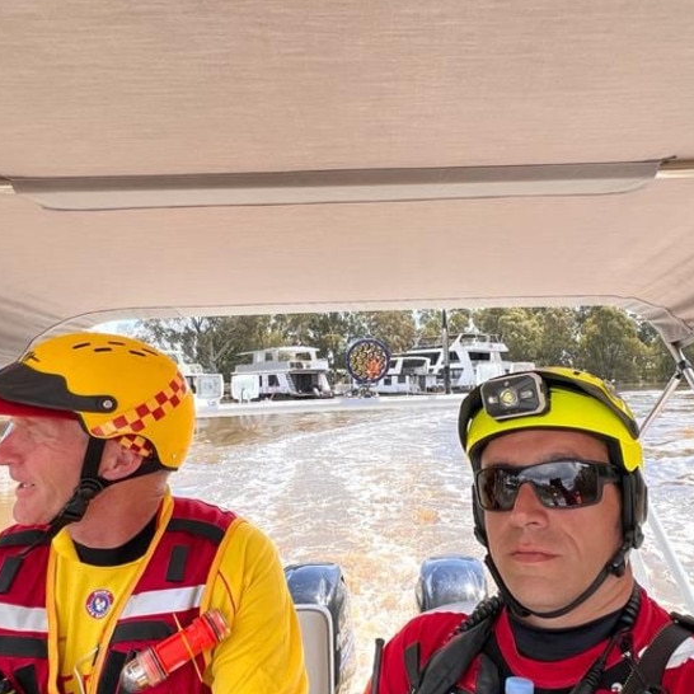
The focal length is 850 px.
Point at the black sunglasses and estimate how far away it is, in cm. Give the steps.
Location: (545, 483)
Edges: (476, 488), (620, 476)
Size in the image = sqrt((620 - 476)^2 + (488 - 476)^2) = 144 px
True size: about 16.9 cm
Depth = focal length * true size / size in the image = 850 * 16.9 / 144 = 99.8 cm
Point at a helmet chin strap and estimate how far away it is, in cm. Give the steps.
Location: (570, 606)
Edges: (503, 599), (625, 570)
Size in the image = sqrt((625 - 503)^2 + (599 - 570)^2) = 125 px
True size: about 14.5 cm
Depth = focal length * true size / size in the image = 850 * 14.5 / 125 = 98.6 cm
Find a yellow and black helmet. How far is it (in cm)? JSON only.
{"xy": [97, 393], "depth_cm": 101.6}
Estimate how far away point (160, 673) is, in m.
0.962
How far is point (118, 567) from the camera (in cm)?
104.5
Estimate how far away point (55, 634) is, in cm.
100.3
